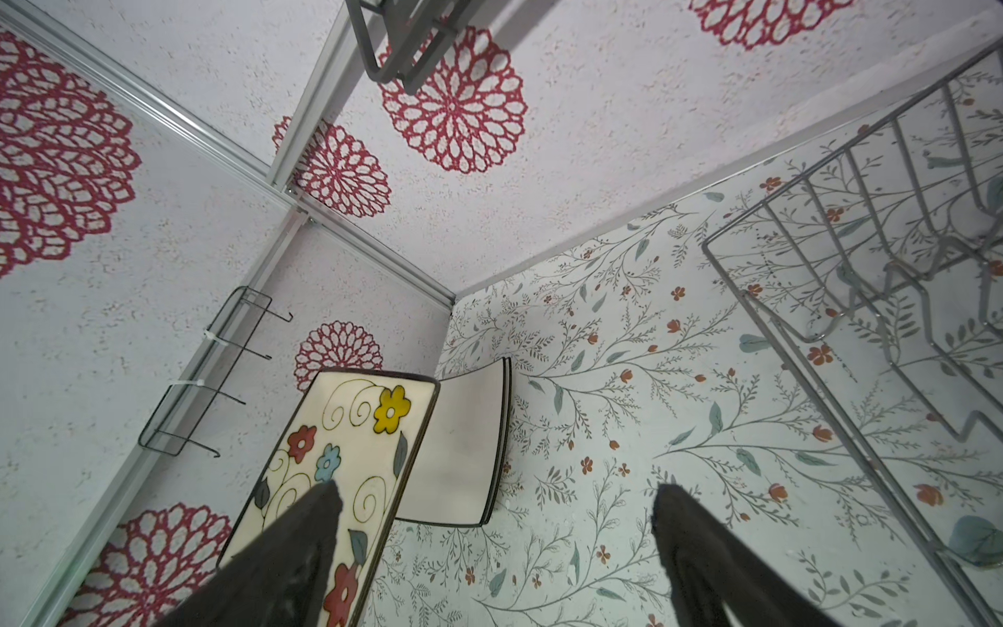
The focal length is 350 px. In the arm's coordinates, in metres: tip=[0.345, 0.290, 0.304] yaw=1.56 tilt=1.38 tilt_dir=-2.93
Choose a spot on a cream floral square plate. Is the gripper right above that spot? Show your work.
Cream floral square plate: pixel (350, 440)
Spot straight below the gripper: (817, 615)
Gap right in the picture ≈ -0.288 m
Gap up in the picture ≈ 0.144 m
Picture right, in the arm's axes = (cos(yaw), sin(yaw)) = (cos(1.56), sin(1.56)) = (0.011, 1.000)
Picture up, in the arm's axes = (-sin(yaw), cos(yaw)) = (-1.000, 0.011)
Move = gap right × picture right + gap up × picture up = -0.288 × (0.011, 1.000) + 0.144 × (-1.000, 0.011) = (-0.147, -0.286) m
New position = tip + move = (0.345, 0.290) + (-0.147, -0.286) = (0.198, 0.004) m
Length of the move = √((-0.147)² + (-0.286)²) = 0.322 m
Lined up (within 0.02 m)? 0.322 ≥ 0.02, so no
